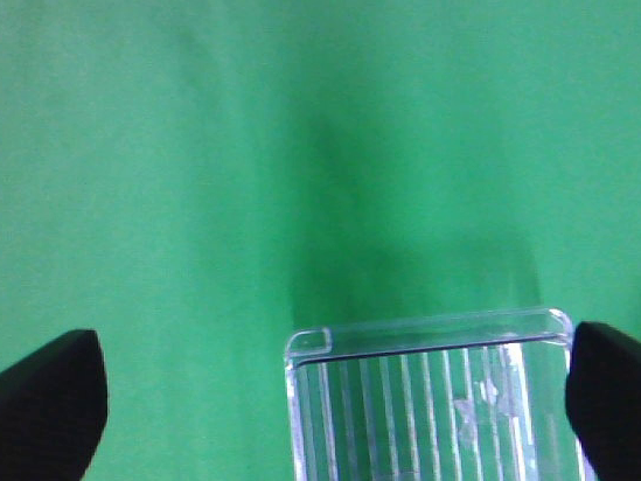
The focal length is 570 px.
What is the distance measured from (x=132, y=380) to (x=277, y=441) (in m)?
0.082

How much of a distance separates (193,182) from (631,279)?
0.247 metres

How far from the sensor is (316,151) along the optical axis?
0.314 meters

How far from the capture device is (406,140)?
1.039 feet

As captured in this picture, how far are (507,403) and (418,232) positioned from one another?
0.340 feet

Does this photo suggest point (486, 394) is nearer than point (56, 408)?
No

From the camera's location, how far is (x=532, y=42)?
32.1 cm

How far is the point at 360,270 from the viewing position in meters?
0.314

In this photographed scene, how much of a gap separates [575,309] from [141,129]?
25.6 centimetres

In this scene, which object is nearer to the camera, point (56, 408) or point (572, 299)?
point (56, 408)

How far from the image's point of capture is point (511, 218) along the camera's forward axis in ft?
1.046

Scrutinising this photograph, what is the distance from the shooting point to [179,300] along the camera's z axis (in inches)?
12.15

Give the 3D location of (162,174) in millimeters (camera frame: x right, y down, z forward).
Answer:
(-84, -35, 309)

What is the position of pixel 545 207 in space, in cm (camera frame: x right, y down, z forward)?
(12.6, -1.9, 32.0)

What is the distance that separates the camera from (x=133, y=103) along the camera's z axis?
0.309 metres

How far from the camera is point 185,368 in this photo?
30.8 cm

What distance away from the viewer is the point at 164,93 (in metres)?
0.310

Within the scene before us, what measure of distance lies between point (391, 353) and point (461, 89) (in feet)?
0.496

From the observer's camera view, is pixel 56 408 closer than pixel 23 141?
Yes

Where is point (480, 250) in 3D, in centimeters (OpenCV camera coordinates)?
(8.9, 0.5, 31.7)

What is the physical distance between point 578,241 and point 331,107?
0.157 meters
